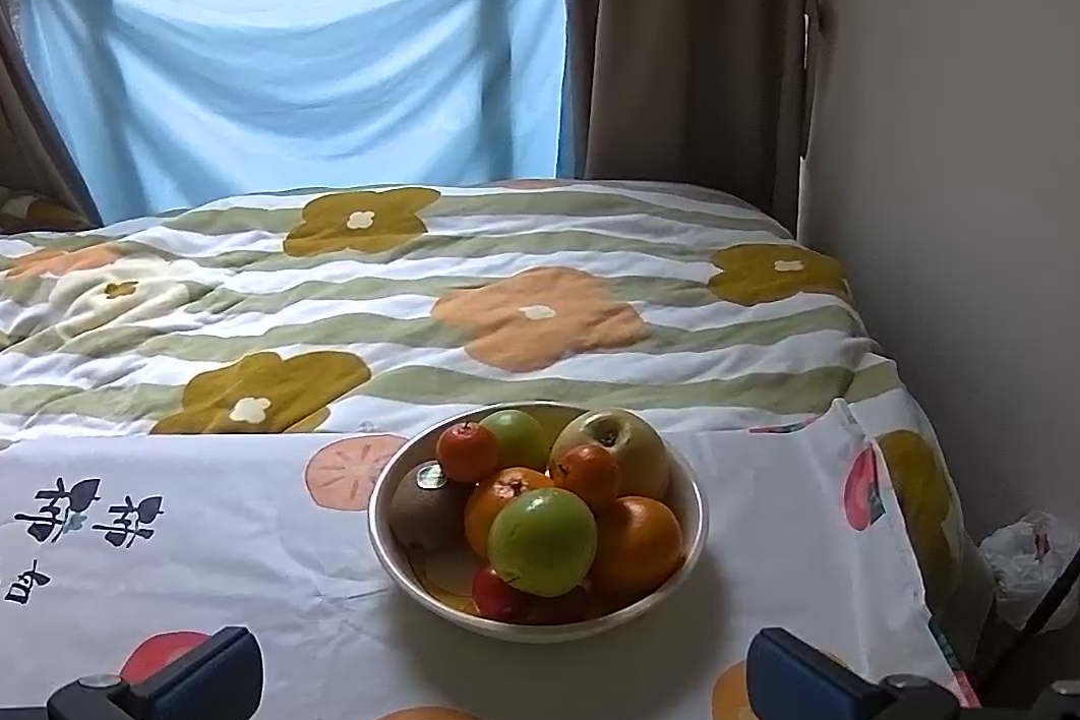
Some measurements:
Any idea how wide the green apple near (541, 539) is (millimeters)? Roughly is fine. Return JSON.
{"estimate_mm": 53}
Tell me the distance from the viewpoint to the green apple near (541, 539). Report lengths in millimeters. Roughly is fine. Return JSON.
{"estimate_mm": 370}
